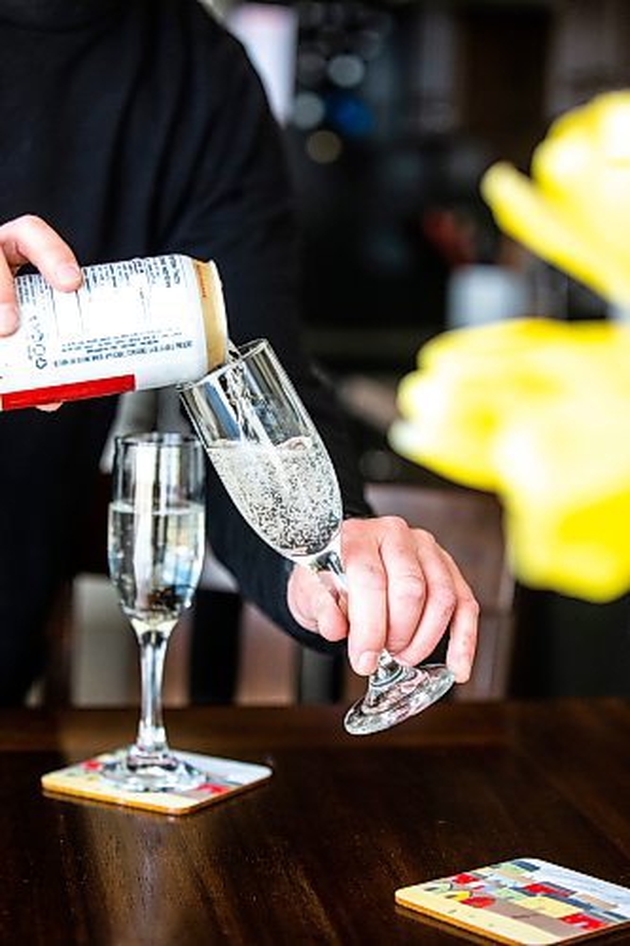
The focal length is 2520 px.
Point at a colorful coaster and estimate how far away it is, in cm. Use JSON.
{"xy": [157, 799], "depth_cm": 135.9}
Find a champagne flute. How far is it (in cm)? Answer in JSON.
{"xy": [294, 502], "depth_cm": 127.5}
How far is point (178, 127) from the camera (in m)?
1.773
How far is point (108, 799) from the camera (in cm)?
136.0
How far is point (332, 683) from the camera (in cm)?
191.5
